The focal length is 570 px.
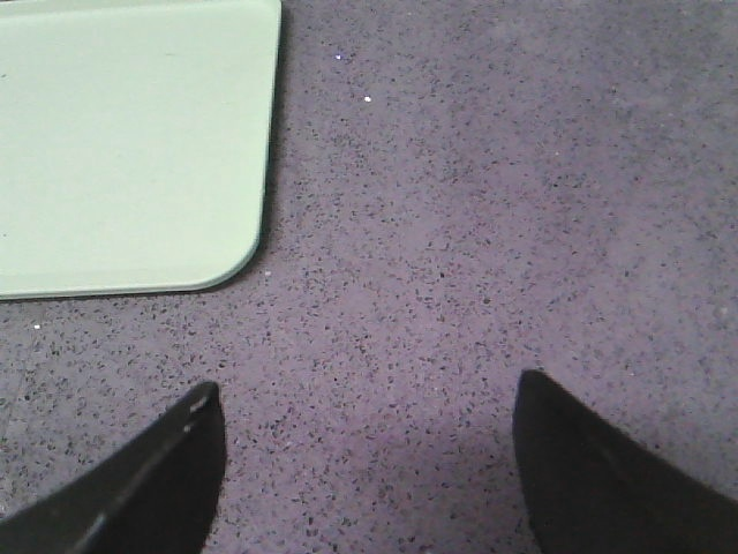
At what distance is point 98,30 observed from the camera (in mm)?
434

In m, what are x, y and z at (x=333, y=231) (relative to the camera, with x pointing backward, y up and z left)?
(-0.324, 0.018, 0.018)

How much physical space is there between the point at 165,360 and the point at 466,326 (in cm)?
15.3

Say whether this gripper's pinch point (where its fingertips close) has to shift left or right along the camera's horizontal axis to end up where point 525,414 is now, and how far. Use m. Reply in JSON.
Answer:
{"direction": "right", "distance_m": 0.027}

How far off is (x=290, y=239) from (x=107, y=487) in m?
0.251

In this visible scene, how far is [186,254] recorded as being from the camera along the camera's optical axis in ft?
1.049

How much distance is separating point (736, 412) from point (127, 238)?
0.321 m

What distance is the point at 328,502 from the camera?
9.74 inches

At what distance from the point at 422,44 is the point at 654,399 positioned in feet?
0.912

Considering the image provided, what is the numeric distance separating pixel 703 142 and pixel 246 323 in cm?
28.5

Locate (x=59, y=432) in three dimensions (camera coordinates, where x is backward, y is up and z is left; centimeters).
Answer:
(-27.3, -8.0, 14.6)

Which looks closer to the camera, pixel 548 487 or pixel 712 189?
pixel 548 487

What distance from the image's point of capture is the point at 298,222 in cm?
32.9

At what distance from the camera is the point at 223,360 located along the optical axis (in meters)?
0.286

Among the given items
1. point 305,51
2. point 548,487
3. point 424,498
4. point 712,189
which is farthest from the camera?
point 305,51

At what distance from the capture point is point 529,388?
106 millimetres

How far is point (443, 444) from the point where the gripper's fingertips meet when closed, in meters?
0.152

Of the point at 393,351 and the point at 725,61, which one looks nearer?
the point at 393,351

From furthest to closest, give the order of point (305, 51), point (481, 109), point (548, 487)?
point (305, 51) → point (481, 109) → point (548, 487)

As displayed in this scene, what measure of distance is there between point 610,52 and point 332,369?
0.287 meters

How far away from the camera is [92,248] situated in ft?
1.069

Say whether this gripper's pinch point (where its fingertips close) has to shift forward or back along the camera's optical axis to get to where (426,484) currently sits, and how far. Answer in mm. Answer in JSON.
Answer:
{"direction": "forward", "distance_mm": 132}

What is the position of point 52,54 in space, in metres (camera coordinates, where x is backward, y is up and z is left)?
(-0.420, 0.153, 0.230)

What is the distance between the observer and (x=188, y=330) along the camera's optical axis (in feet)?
0.973

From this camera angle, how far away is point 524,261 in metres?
0.304

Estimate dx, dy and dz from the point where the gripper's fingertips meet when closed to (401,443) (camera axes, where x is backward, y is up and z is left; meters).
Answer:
(-0.142, -0.050, -0.013)

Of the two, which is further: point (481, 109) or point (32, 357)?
point (481, 109)
